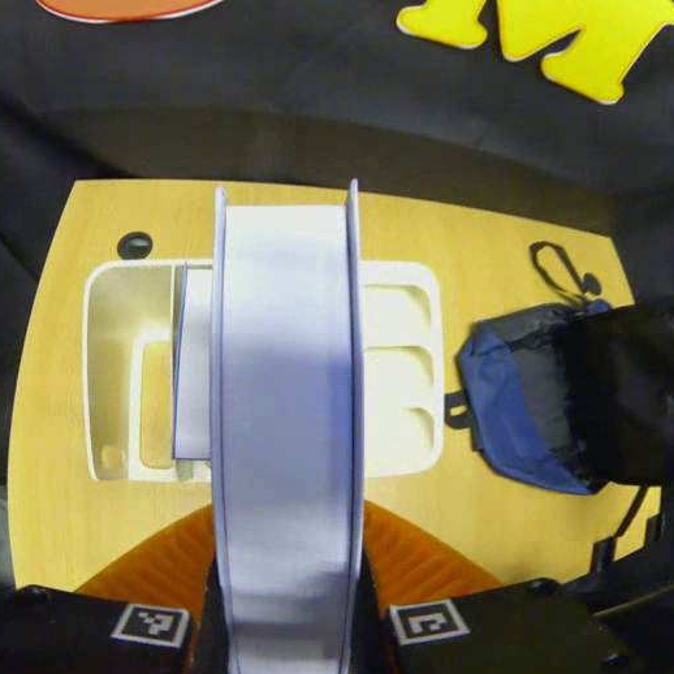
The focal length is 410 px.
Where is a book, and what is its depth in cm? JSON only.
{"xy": [286, 427], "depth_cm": 10.3}
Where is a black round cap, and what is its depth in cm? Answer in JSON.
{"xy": [134, 242], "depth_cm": 55.2}
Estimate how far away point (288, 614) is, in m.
0.092
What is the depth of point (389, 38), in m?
0.291
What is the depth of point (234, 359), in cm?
10.6
